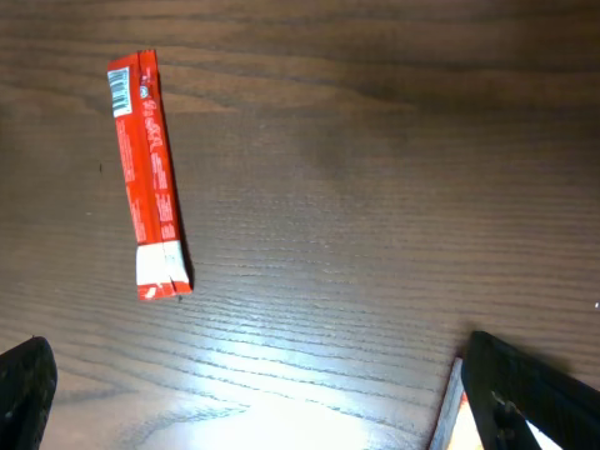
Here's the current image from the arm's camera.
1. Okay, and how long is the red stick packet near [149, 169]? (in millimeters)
157 mm
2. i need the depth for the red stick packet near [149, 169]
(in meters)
0.253 m
